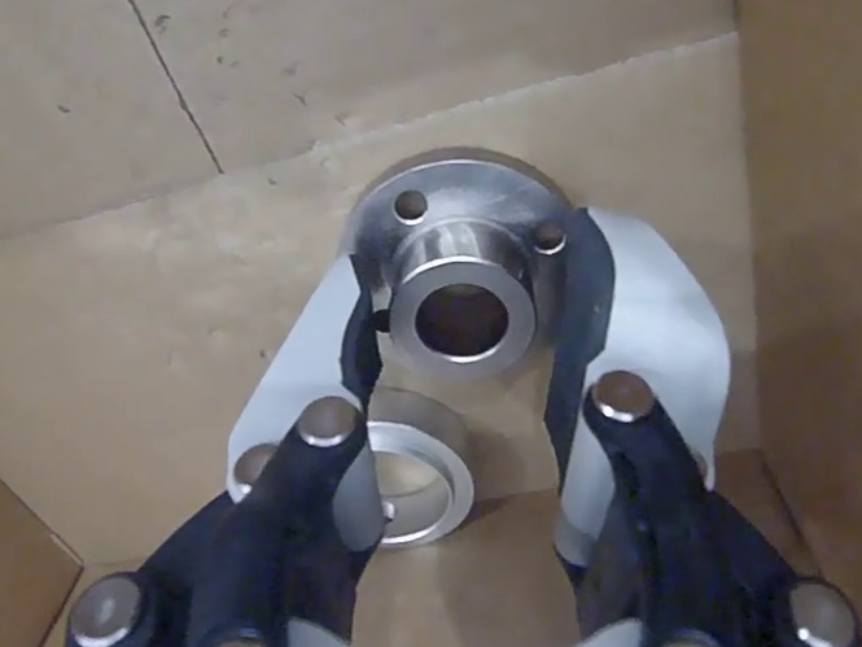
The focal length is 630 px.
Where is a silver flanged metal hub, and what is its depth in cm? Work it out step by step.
Position in the image: (462, 234)
Opposite edges: (438, 375), (466, 150)
Span in pixels = √((466 − 438)² + (375 − 150)²) = 227 px
Physical span ≈ 4.9 cm
Distance = focal length × physical span / span in pixels = 630 × 4.9 / 227 = 13.6 cm
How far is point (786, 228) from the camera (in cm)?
11.8
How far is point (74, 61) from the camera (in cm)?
12.1
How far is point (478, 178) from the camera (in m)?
0.13
